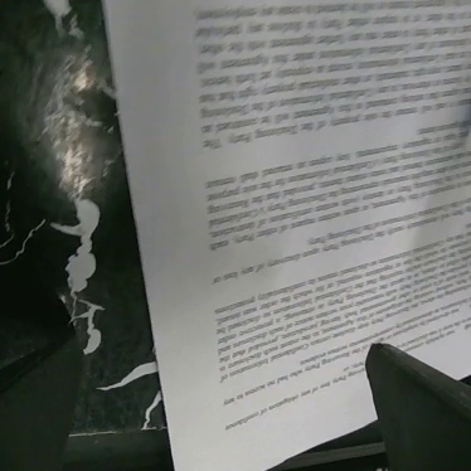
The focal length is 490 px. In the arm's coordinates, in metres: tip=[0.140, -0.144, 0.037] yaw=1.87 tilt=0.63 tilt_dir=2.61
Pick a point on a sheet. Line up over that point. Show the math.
Sheet: at (320, 218)
Going straight down, the gripper lands at: (188, 313)
Error right in the image ≈ 0.053 m
Error up in the image ≈ 0.027 m
Image right, in the arm's axes = (cos(yaw), sin(yaw)) = (cos(1.87), sin(1.87)) = (-0.295, 0.956)
Image up, in the arm's axes = (-sin(yaw), cos(yaw)) = (-0.956, -0.295)
Move = error right · image right + error up · image up = 0.053 · (-0.295, 0.956) + 0.027 · (-0.956, -0.295) = (-0.041, 0.043) m
Goal = tip + move = (0.140, -0.144) + (-0.041, 0.043) = (0.099, -0.101) m
Length of the move = √((-0.041)² + 0.043²) = 0.059 m
Already lined up (within 0.02 m)? 0.059 ≥ 0.02, so no
